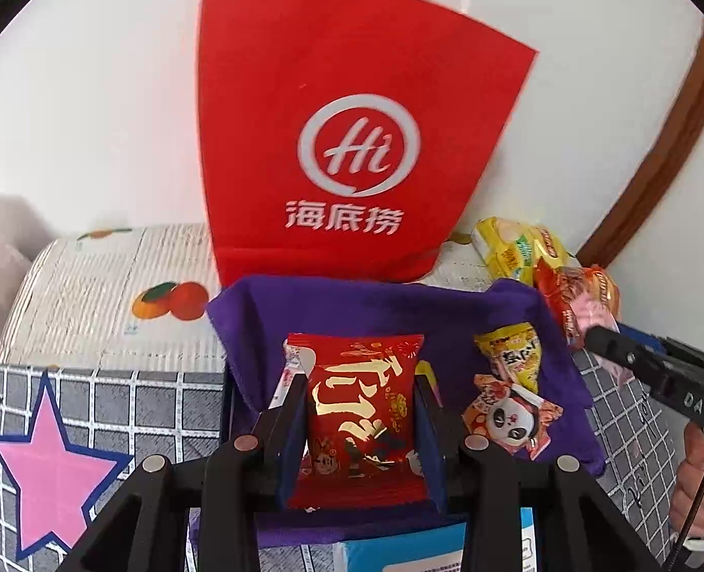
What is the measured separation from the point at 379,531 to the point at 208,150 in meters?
0.274

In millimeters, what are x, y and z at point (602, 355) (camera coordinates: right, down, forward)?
(153, 40, 143)

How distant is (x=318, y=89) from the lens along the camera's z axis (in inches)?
6.59

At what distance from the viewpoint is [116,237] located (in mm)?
305

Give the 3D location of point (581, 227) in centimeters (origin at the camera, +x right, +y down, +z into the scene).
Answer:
(46.0, -12.6, 50.2)

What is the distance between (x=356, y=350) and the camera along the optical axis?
112mm

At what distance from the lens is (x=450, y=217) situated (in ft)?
0.895

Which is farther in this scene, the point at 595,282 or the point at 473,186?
the point at 595,282

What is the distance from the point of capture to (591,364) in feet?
1.049

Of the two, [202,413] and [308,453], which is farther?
[202,413]

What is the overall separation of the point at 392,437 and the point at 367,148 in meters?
0.185

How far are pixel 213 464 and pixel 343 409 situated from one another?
4.6 cm

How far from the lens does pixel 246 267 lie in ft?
0.916

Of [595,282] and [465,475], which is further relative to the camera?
[595,282]

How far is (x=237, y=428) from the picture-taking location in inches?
7.68

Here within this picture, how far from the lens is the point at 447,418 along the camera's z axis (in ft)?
0.272

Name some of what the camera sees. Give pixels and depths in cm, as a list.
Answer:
- purple cloth-lined box [344, 306]: 28.0 cm
- red paper bag [349, 142]: 20.1 cm

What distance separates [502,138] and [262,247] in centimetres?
31.7
